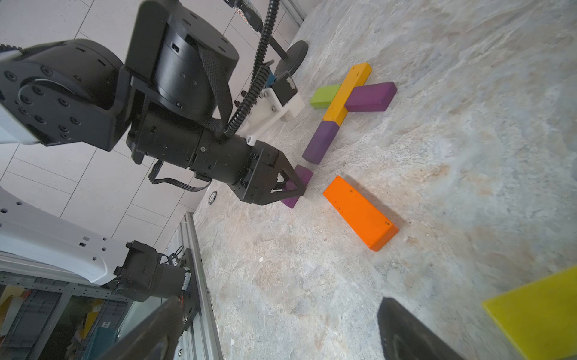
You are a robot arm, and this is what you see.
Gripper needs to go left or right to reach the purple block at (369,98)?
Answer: Right, no doubt.
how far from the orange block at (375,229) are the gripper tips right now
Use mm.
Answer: I'd put it at 126 mm.
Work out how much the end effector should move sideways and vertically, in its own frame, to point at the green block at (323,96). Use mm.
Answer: To center the green block at (323,96) on the tool axis, the gripper moves 72 mm right and 68 mm up.
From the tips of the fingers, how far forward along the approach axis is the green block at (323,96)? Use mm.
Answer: 313 mm along the approach axis.
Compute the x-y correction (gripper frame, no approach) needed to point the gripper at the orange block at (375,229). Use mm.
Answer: Go 87 mm right and 24 mm down.
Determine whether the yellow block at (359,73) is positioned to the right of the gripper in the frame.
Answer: Yes.
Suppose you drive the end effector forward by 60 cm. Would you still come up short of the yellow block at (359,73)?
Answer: No.
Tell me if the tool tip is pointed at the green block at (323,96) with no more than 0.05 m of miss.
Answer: No.
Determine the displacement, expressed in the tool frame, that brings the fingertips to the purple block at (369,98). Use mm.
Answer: Move the gripper 113 mm right, 71 mm up and 219 mm forward.
